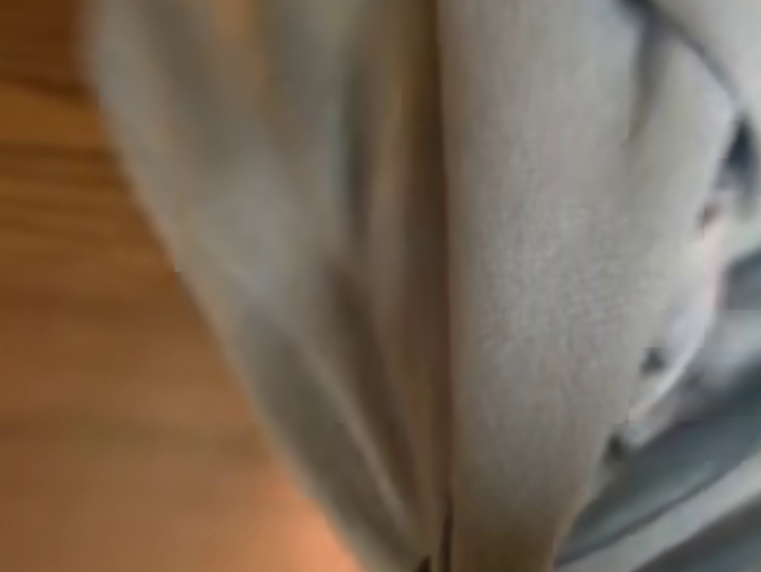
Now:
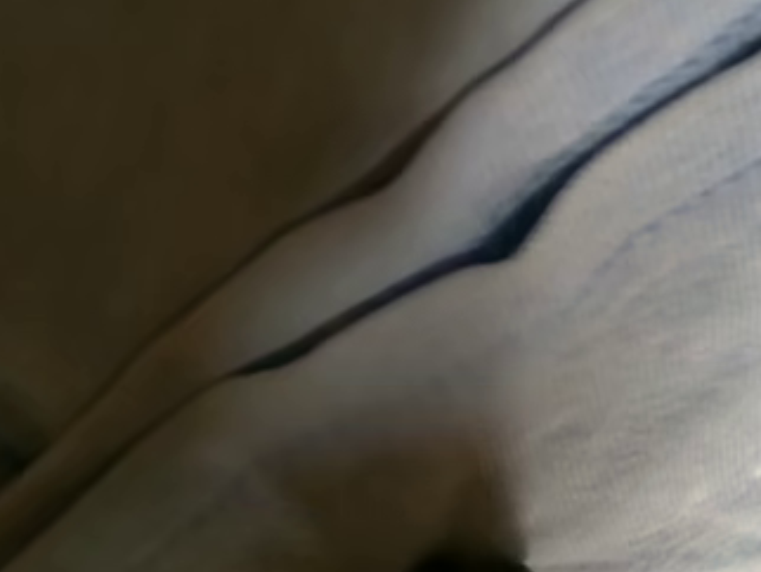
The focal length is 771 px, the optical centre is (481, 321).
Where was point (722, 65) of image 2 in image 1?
out of view
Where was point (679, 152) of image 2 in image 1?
out of view
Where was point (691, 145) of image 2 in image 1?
out of view
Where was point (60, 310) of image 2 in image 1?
out of view
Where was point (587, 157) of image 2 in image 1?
out of view
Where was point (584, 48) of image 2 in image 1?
out of view
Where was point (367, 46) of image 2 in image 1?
out of view
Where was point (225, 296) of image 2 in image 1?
out of view
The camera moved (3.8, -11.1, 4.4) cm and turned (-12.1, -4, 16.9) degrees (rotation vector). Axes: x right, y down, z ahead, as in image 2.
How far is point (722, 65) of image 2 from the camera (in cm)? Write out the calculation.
Same point in image 1: out of view, so can't triangulate
Estimated depth ≈ 6.4 cm
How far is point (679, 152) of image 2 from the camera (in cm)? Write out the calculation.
Same point in image 1: out of view, so can't triangulate
Estimated depth ≈ 6.7 cm
